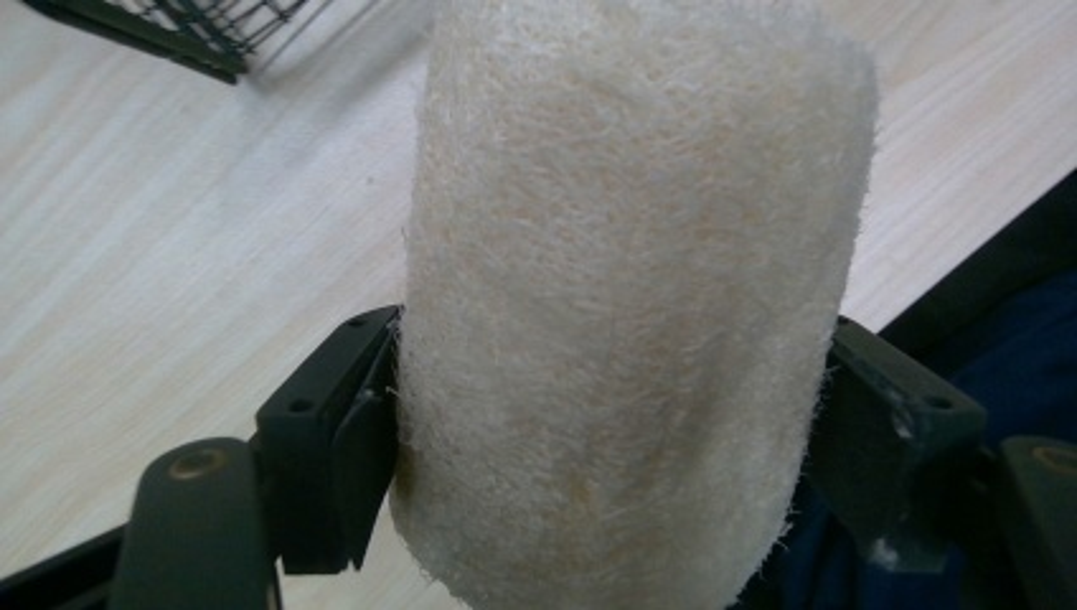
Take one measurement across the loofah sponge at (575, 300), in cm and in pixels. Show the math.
Real span ≈ 5.5 cm
Opposite edges: (409, 291), (835, 316)
Span in pixels = √((835 − 409)² + (316 − 291)²) = 427 px
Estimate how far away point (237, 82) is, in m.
0.148
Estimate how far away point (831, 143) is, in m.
0.060
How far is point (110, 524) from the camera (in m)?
0.186
